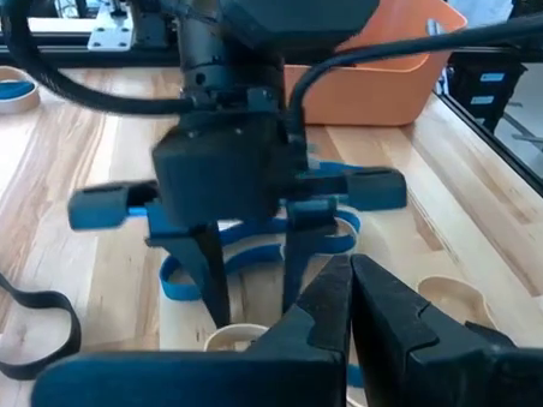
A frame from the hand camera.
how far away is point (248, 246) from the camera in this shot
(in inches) around 11.8in
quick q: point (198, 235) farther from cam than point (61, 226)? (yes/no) no
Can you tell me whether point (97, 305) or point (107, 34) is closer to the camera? point (97, 305)
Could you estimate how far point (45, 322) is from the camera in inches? around 10.0in
